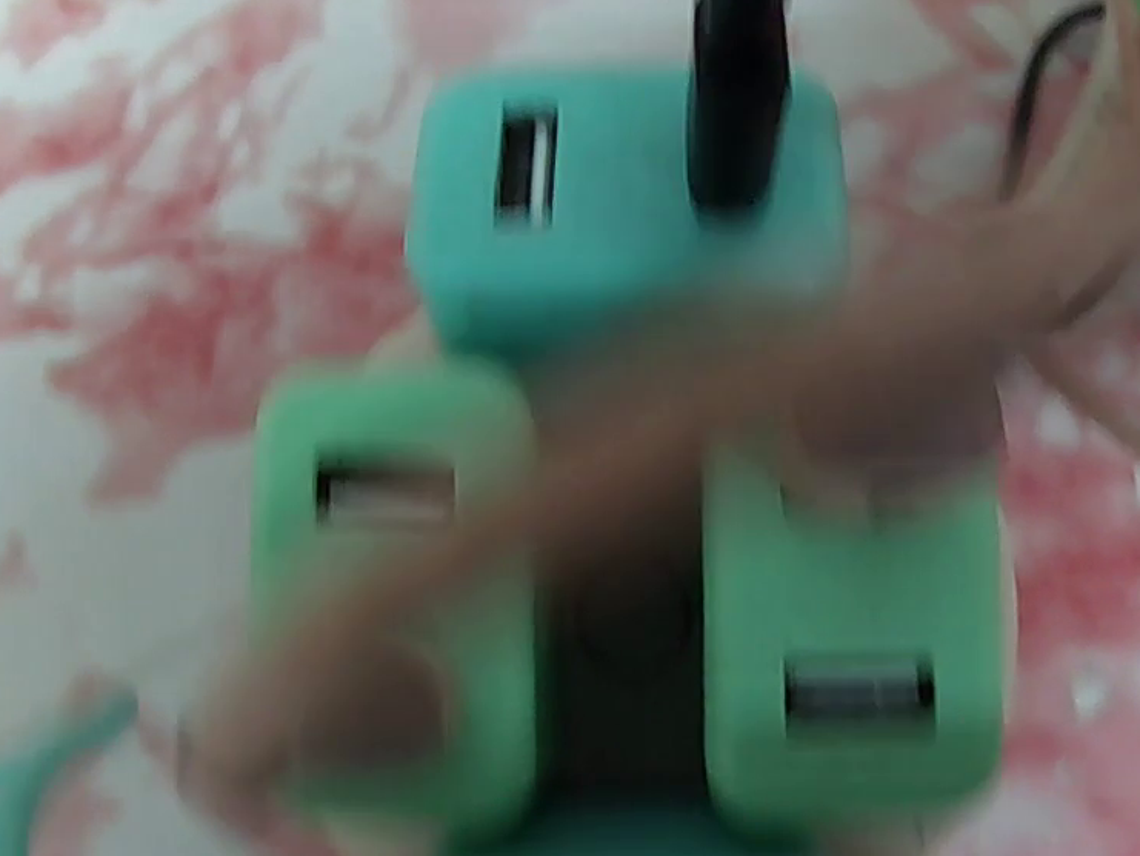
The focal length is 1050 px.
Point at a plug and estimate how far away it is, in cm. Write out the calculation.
Position in the image: (554, 219)
Opposite edges: (410, 221), (846, 204)
Size in the image = √((846 − 410)² + (221 − 204)²) = 436 px
True size ≈ 4.0 cm
Depth = focal length × true size / size in the image = 1050 × 4.0 / 436 = 9.6 cm
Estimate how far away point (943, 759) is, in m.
0.085
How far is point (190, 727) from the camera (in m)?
0.154
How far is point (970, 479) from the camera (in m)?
0.086
